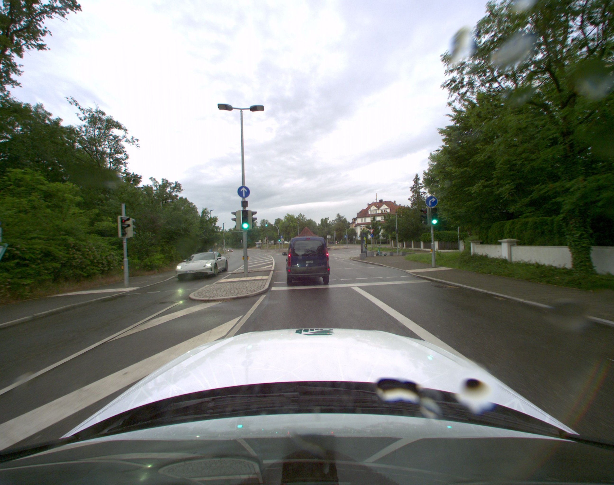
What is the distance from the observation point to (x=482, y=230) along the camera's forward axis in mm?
12235

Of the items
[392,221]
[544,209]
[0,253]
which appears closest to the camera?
[0,253]

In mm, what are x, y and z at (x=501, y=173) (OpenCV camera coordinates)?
(8627, -3033, 10445)

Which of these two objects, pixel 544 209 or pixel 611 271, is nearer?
pixel 611 271

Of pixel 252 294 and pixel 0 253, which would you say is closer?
pixel 252 294

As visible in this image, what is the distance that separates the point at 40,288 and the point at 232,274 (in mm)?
7568

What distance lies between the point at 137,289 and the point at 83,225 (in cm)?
517

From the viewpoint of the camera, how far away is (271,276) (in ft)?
35.1

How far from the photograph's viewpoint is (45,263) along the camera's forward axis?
9.89 meters

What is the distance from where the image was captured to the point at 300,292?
796 cm

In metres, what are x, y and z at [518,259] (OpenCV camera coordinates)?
(8.30, 0.71, 9.18)

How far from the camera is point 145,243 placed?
54.1 ft

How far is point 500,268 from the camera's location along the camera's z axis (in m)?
8.93

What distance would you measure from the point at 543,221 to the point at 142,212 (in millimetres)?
23590

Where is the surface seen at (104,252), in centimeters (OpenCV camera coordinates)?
(-1169, 65, 1295)

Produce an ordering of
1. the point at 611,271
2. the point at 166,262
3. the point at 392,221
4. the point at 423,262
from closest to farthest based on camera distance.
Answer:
1. the point at 611,271
2. the point at 423,262
3. the point at 166,262
4. the point at 392,221

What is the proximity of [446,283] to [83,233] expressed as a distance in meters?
16.7

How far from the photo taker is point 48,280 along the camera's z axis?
10.0m

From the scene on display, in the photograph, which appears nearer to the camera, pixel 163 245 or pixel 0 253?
pixel 0 253

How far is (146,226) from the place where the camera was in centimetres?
1677

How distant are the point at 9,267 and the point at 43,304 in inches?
120

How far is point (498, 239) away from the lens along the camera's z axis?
10042 millimetres

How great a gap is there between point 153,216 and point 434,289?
19.4 metres
